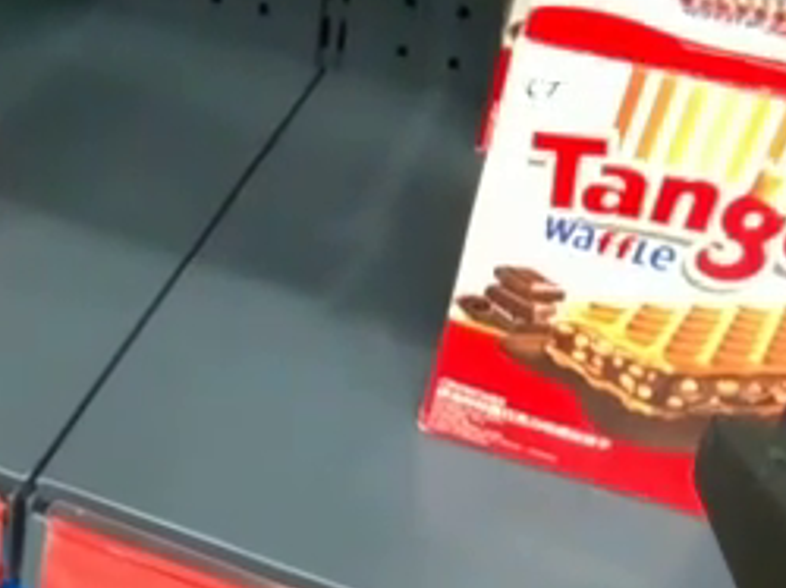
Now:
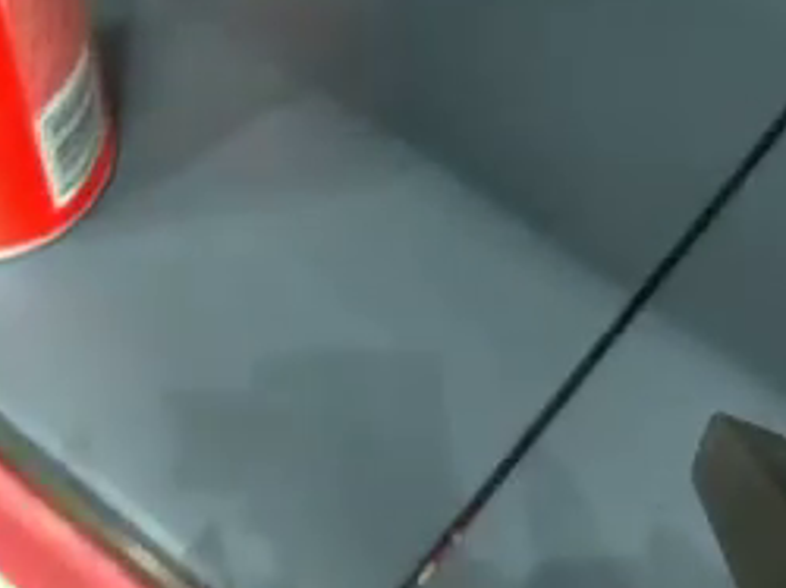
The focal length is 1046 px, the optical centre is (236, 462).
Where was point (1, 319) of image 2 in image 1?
out of view
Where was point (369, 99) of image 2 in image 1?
[2, 186]
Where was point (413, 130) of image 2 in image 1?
[35, 198]
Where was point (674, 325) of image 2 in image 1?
[222, 268]
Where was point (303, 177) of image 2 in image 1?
out of view
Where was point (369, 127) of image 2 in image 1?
[5, 200]
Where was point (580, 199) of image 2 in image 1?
[150, 216]
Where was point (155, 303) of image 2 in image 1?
out of view
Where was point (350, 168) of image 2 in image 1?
out of view
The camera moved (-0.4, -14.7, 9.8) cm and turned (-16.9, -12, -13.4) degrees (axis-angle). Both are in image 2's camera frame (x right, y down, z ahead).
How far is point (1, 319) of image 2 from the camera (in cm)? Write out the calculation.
In image 1: out of view, so can't triangulate
Depth by eye: about 27.0 cm
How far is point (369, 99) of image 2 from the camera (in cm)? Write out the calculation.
In image 1: (2, 186)
Lens distortion: small
With the camera's turn undone = (2, 186) rotated by (16.9, 12, 13.4) degrees = (325, -201)
Parallax in y = -201 - 99 = -300 px
Pixels from centre = -201 - 462 = -663 px
Depth = (focal length * move down - pixels from centre * move ahead) / parallax = (1046 * (-14.7) - (-663) * 9.8) / (-300) = (-15376.2 - (-6497.4)) / (-300) = -8878.8 / (-300) = 29.6 cm
